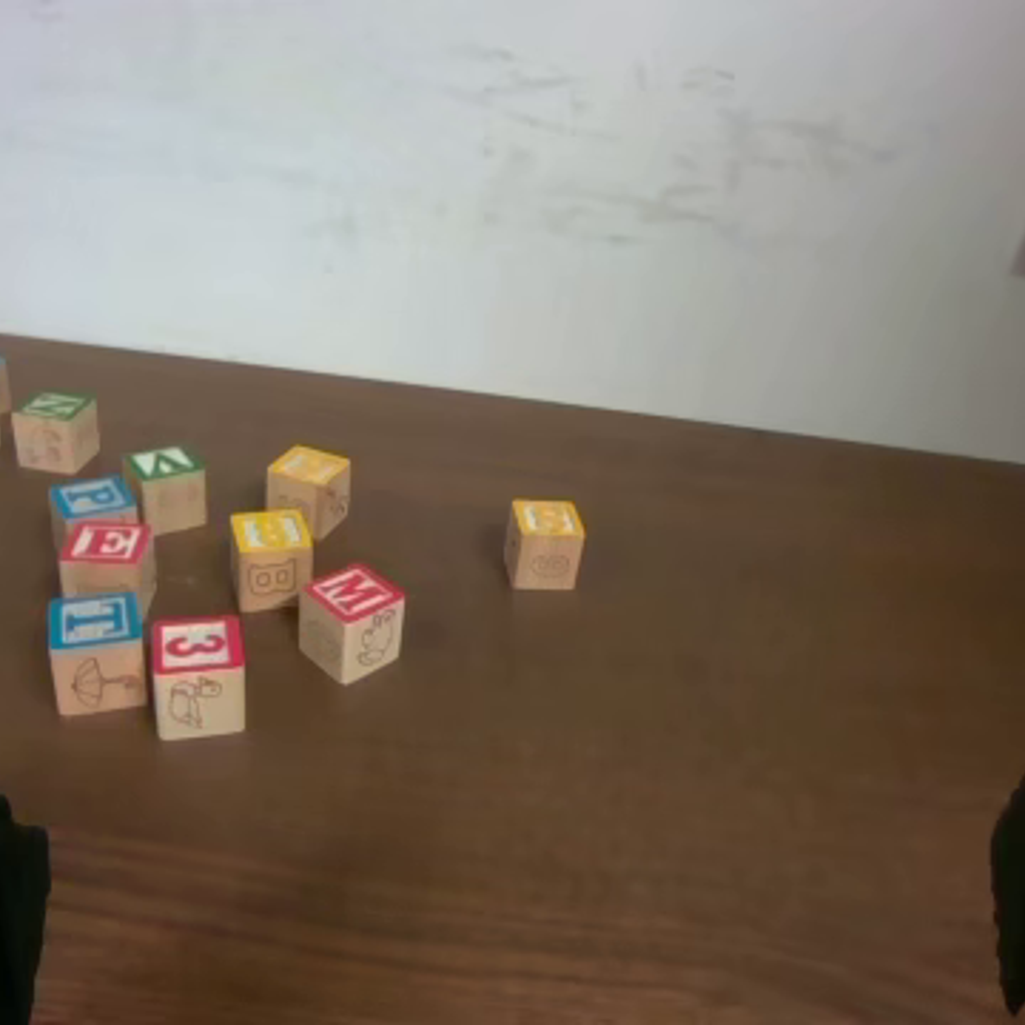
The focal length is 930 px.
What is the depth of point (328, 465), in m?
0.447
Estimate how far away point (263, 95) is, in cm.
53.4
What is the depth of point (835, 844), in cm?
32.3
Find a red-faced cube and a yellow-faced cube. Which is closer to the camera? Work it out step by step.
Red-faced cube: pixel (195, 644), depth ≈ 32.5 cm
Yellow-faced cube: pixel (308, 474), depth ≈ 43.9 cm
Comparison: 32.5 < 43.9
Closer: red-faced cube
